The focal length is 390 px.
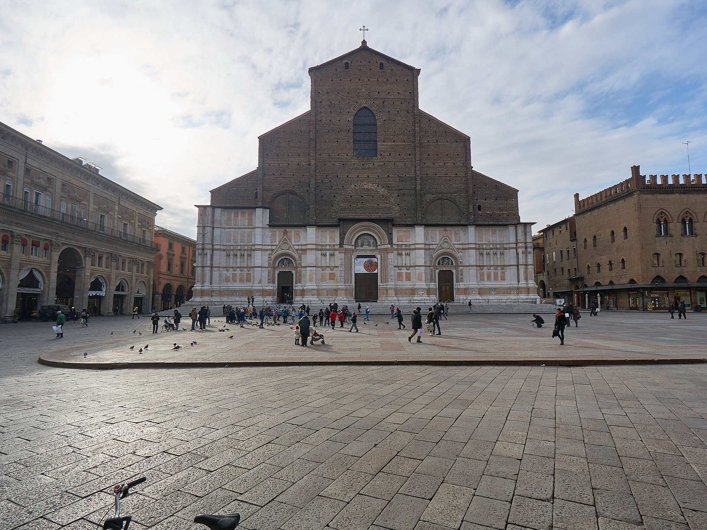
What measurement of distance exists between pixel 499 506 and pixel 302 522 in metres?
1.51

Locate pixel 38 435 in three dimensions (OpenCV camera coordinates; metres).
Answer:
(-3.83, 2.07, 4.86)

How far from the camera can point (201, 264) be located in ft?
132

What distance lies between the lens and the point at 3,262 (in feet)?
93.9

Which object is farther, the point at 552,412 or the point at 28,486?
the point at 552,412

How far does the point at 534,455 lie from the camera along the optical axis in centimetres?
401

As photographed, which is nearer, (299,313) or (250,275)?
(299,313)

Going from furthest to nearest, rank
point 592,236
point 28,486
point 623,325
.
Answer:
point 592,236, point 623,325, point 28,486

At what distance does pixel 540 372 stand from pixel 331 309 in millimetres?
19178

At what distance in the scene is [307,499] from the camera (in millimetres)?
3183

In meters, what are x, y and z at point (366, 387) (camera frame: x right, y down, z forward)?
(0.25, 2.31, 7.46)

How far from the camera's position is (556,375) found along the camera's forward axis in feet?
28.1

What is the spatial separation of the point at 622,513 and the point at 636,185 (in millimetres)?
51599

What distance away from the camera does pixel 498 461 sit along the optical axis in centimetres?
387

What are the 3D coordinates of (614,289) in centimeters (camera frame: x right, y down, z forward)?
(3073, 282, 4585)

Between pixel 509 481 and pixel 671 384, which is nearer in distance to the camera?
pixel 509 481

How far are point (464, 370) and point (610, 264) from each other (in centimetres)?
4788

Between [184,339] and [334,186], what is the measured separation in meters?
27.4

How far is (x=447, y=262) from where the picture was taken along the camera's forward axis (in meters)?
41.2

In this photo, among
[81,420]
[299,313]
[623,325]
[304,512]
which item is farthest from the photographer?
[299,313]

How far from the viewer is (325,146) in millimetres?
42145

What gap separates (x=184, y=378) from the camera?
28.6ft

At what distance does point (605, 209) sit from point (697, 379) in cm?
4884
